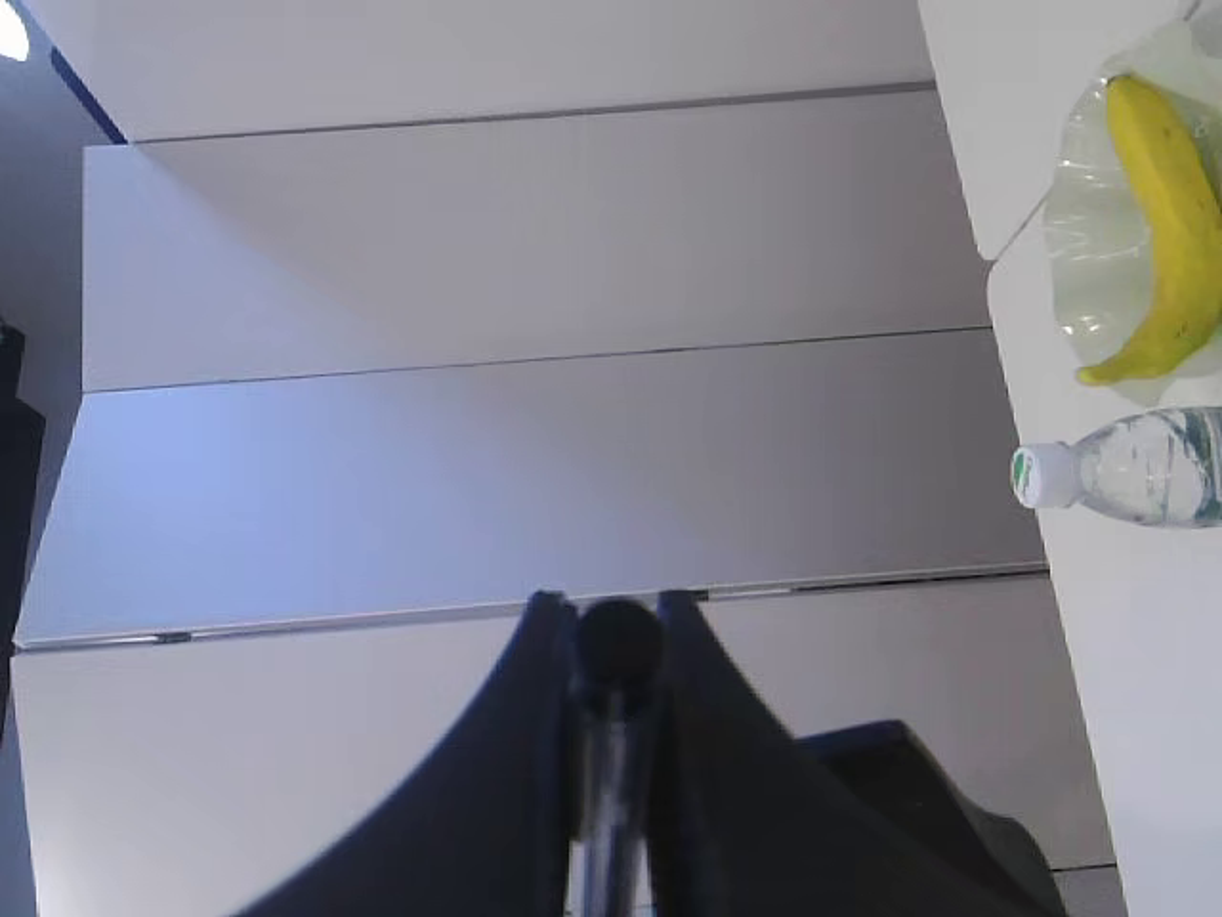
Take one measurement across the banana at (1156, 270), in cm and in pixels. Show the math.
Physical span ≈ 16.9 cm
Edge pixels: (1146, 378), (1173, 105)
Apparent span = sqrt((1173 - 1146)^2 + (378 - 105)^2) = 274 px
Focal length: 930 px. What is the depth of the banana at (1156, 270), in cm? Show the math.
Distance = focal length * physical span / apparent span = 930 * 16.9 / 274 = 57.4 cm
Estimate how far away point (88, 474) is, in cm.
136.2
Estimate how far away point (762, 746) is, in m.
0.081
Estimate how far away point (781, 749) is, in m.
0.081
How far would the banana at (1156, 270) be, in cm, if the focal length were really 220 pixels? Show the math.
Distance = focal length * physical span / apparent span = 220 * 16.9 / 274 = 13.6 cm
